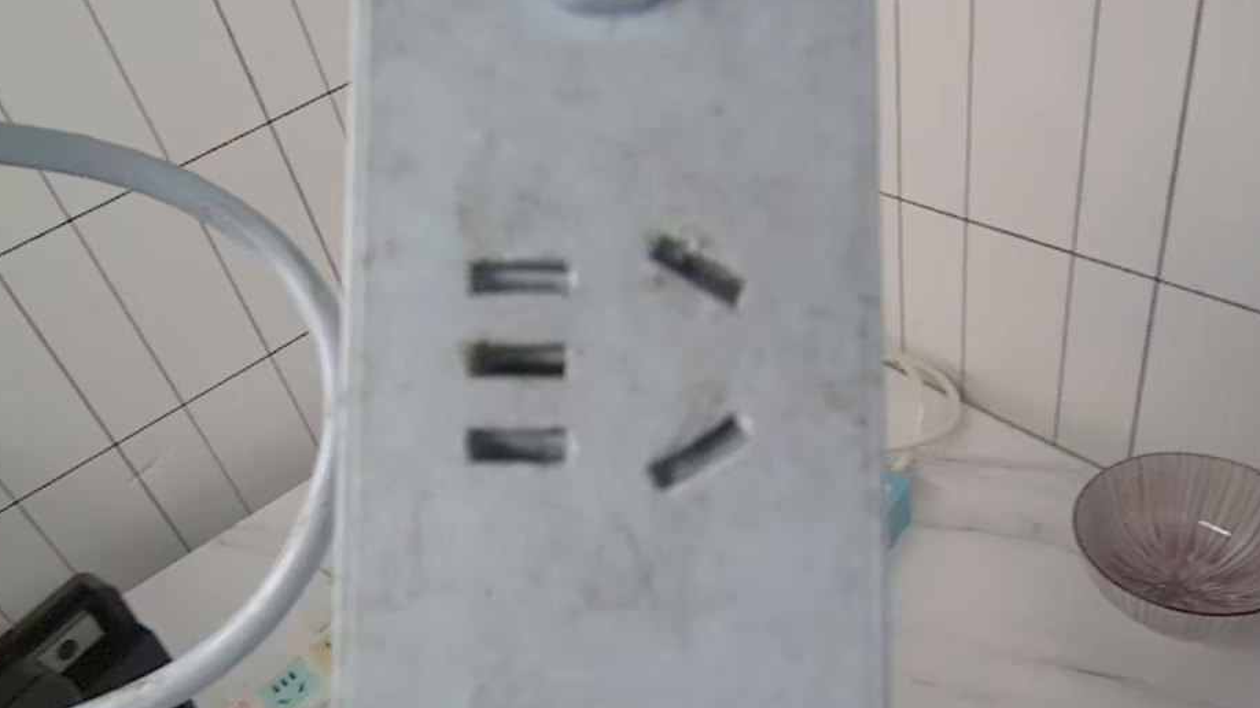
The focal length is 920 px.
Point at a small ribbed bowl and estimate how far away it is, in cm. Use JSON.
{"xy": [1201, 541], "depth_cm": 53.7}
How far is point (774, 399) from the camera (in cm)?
7.5
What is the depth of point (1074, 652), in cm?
54.0
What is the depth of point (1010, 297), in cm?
61.7
